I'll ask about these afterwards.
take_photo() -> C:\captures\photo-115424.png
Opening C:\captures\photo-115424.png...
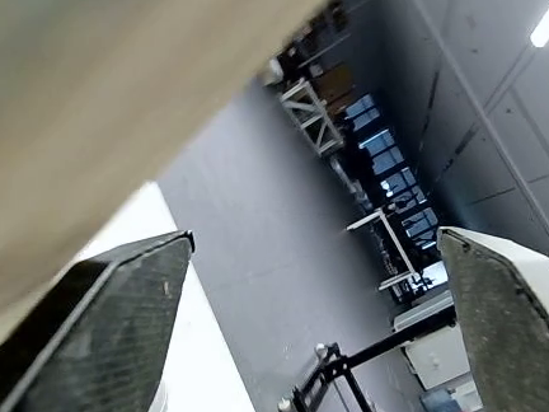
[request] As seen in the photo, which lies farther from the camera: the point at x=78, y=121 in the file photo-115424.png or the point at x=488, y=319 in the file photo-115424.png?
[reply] the point at x=488, y=319 in the file photo-115424.png
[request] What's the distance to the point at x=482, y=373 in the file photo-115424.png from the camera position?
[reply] approximately 7.8 cm
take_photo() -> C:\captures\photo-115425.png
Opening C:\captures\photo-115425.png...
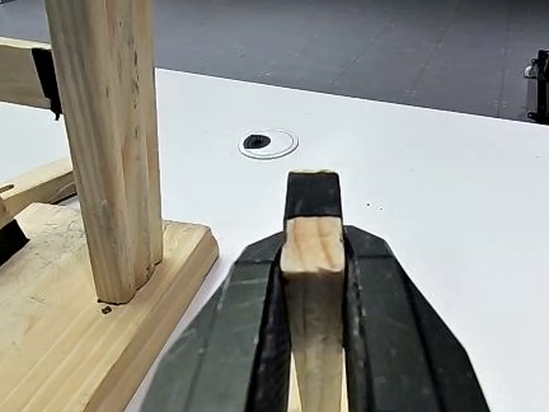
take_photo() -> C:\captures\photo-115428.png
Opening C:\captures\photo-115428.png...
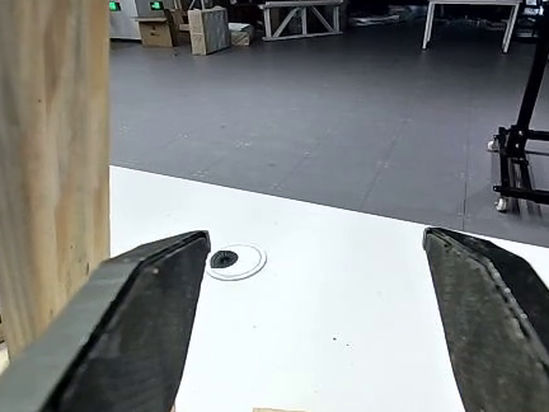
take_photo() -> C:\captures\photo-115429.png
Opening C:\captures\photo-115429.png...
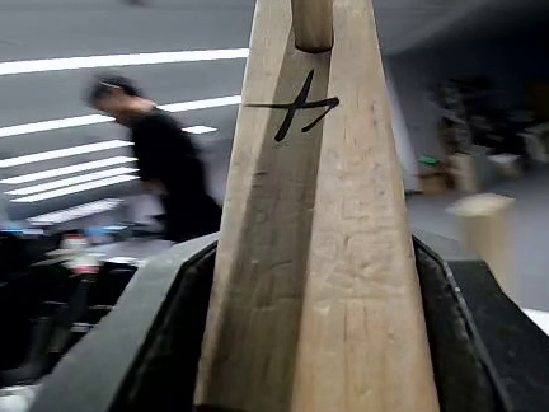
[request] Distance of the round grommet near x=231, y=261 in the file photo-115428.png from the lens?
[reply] approximately 38.0 cm
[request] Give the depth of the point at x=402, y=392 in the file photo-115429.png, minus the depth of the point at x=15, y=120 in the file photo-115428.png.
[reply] -5.4 cm
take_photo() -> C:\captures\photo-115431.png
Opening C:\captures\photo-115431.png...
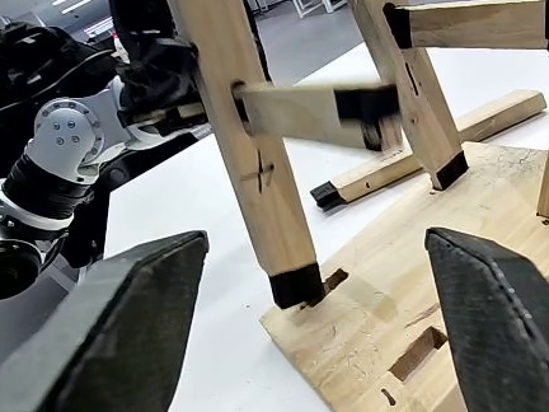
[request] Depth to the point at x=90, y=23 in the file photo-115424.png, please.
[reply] approximately 3.4 cm
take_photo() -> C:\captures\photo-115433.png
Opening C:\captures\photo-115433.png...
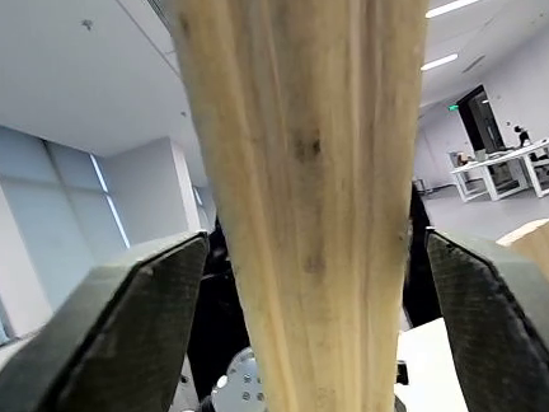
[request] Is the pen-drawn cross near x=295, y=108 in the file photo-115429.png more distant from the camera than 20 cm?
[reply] no
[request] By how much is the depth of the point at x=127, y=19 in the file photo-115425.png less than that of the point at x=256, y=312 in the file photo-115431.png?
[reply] 18.6 cm
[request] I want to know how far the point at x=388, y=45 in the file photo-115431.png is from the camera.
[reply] approximately 27.1 cm
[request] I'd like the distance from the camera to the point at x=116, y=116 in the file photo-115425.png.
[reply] approximately 15.2 cm
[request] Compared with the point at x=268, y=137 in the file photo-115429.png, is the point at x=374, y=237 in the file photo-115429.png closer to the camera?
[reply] yes
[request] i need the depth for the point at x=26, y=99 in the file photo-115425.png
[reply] approximately 15.9 cm
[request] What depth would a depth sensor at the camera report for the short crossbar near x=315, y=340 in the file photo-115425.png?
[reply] approximately 8.8 cm
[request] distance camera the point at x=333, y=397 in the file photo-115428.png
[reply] approximately 24.4 cm
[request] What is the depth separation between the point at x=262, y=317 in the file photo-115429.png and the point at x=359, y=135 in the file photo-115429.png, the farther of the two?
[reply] approximately 2.0 cm
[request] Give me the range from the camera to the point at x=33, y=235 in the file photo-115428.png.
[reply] approximately 13.1 cm
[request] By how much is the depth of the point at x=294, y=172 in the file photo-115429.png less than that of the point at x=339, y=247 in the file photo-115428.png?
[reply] 29.7 cm
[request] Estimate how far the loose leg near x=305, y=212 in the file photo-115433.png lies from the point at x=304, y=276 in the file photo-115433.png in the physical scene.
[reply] approximately 1.6 cm
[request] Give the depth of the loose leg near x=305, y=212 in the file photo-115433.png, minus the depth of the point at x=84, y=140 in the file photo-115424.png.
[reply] 3.0 cm
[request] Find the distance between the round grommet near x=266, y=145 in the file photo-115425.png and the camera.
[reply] approximately 34.1 cm
